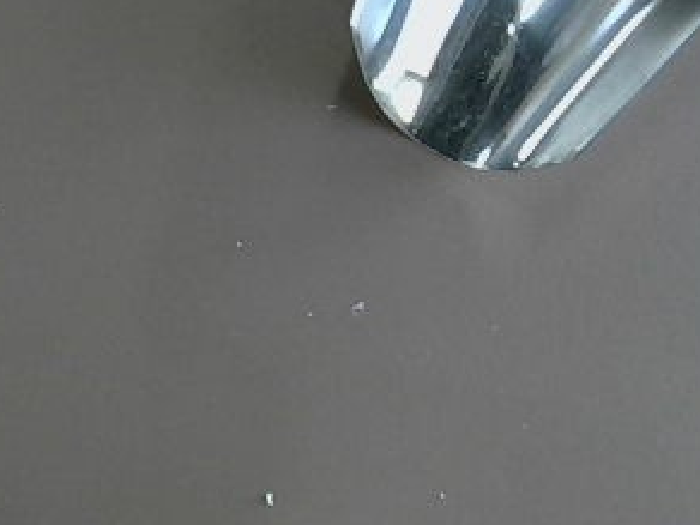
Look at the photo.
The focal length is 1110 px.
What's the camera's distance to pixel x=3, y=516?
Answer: approx. 29.0 cm
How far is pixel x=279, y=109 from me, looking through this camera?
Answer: approx. 29.9 cm
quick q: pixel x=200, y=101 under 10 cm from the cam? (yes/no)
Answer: no
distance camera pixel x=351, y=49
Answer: approx. 30.1 cm
